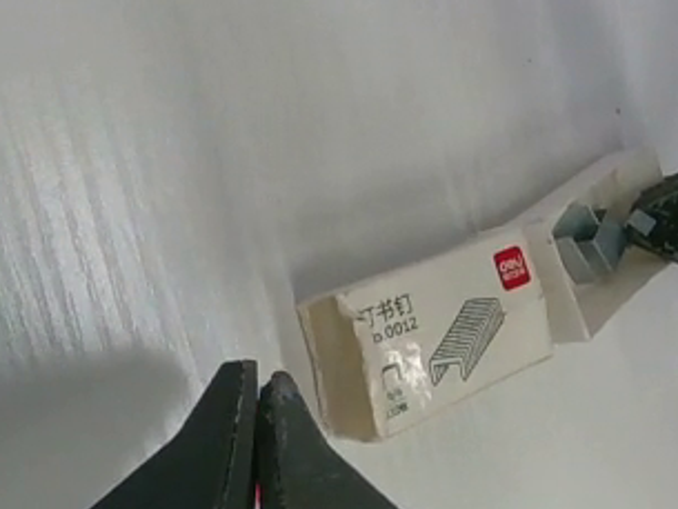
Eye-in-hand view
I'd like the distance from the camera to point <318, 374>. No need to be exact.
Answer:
approximately 18 centimetres
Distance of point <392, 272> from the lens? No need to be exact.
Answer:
approximately 17 centimetres
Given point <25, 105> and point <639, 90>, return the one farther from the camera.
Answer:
point <639, 90>
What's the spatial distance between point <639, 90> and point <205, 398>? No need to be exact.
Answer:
approximately 17 centimetres
